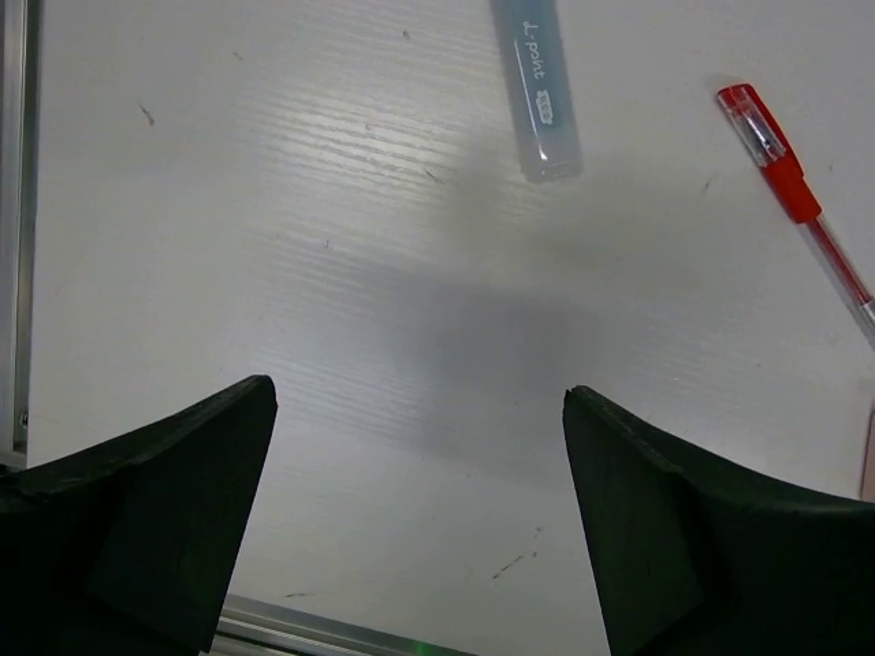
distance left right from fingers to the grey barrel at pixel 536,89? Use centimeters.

right: 4.6

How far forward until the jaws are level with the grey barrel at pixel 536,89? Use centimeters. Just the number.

13.7

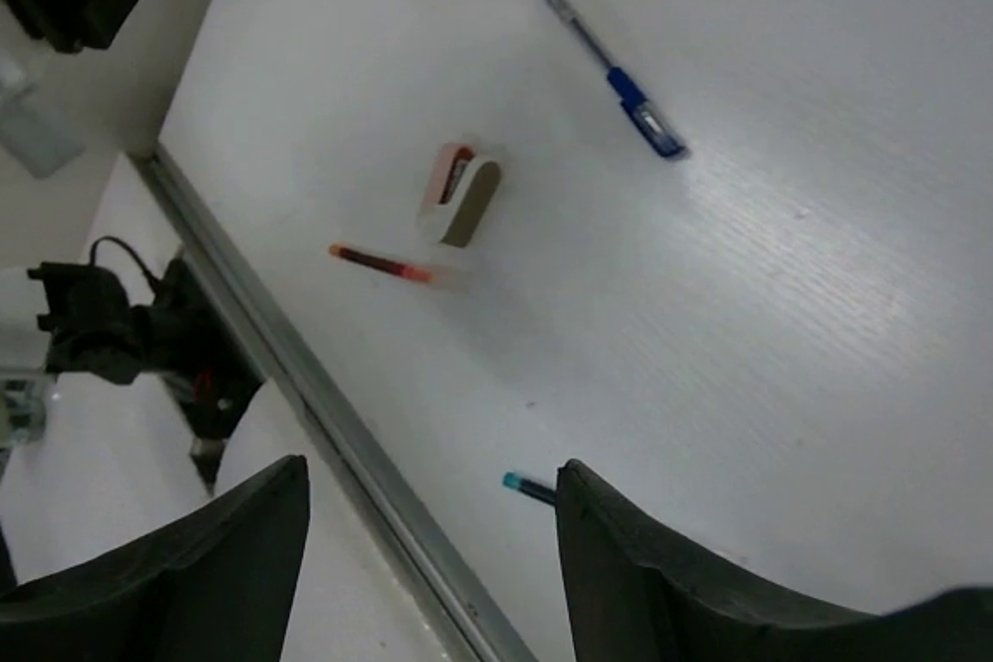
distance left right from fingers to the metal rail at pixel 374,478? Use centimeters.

left: 5.5

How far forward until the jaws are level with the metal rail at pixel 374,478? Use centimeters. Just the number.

18.7

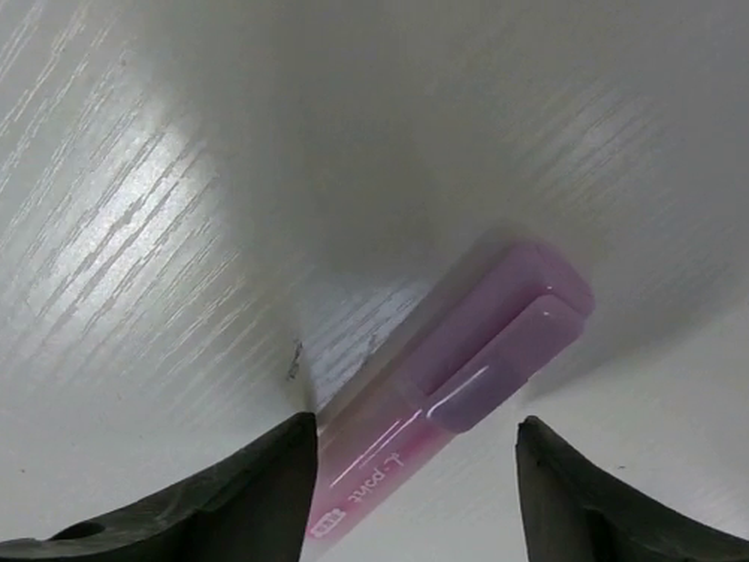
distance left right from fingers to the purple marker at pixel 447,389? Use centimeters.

right: 0.8

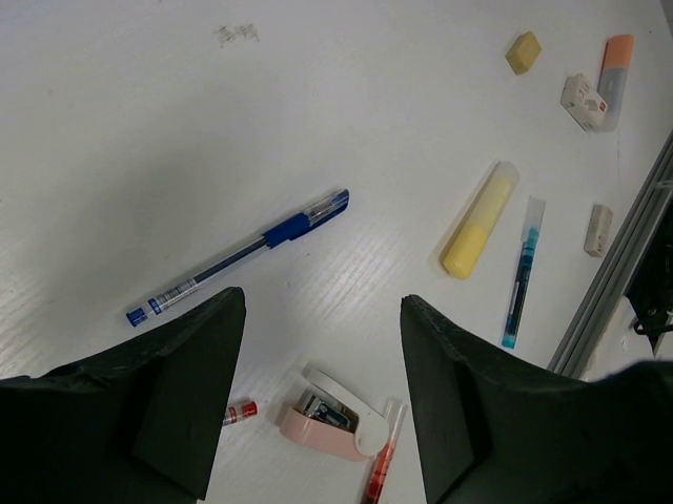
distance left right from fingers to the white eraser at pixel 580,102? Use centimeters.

right: 24.7

